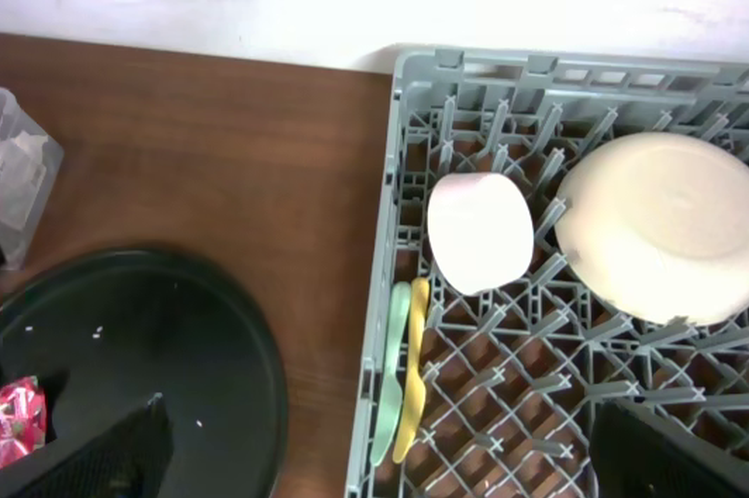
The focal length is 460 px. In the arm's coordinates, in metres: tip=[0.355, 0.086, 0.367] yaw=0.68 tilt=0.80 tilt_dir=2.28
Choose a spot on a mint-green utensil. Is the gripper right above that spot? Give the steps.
Mint-green utensil: at (400, 301)
Going straight down, the gripper lands at: (393, 427)
Error right in the picture ≈ 0.007 m
Error up in the picture ≈ 0.118 m
Picture right, in the arm's axes = (cos(yaw), sin(yaw)) = (cos(0.68), sin(0.68)) = (0.778, 0.629)
Picture up, in the arm's axes = (-sin(yaw), cos(yaw)) = (-0.629, 0.778)
Move = error right × picture right + error up × picture up = 0.007 × (0.778, 0.629) + 0.118 × (-0.629, 0.778) = (-0.069, 0.096) m
Target = tip + move = (0.355, 0.086) + (-0.069, 0.096) = (0.286, 0.182) m
Distance to move = √((-0.069)² + 0.096²) = 0.118 m
Lined up (within 0.02 m)? 0.118 ≥ 0.02, so no
